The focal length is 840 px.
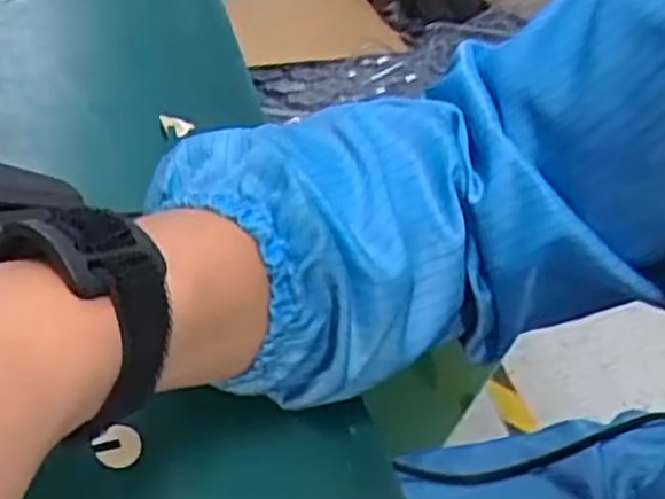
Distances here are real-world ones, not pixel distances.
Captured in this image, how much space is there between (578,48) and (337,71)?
1.452 ft

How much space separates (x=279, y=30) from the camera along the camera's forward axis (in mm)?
840

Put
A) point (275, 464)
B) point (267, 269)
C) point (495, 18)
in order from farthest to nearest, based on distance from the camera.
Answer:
point (495, 18) → point (275, 464) → point (267, 269)

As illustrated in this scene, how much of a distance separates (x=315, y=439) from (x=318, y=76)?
0.479 m

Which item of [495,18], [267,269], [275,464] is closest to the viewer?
[267,269]

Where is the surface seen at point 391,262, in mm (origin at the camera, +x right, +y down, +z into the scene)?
(18, 5, 300)

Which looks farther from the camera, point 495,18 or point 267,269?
point 495,18

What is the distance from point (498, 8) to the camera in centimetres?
71.4

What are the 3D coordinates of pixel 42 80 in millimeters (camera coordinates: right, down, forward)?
(-161, -95, 453)

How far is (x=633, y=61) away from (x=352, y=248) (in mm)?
105

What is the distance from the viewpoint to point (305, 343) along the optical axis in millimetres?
292

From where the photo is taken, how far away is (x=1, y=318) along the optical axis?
0.616ft

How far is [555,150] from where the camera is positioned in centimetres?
32.4

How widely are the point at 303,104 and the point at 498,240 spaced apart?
41.8 centimetres

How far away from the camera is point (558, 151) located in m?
0.323

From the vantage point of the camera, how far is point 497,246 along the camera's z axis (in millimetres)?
341

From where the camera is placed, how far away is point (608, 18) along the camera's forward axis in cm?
31.0

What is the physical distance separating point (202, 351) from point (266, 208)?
0.178ft

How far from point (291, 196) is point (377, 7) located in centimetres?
64.9

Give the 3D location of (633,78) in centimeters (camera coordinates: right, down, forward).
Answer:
(9.2, -5.3, 30.0)

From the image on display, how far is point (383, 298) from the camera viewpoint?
0.981 ft
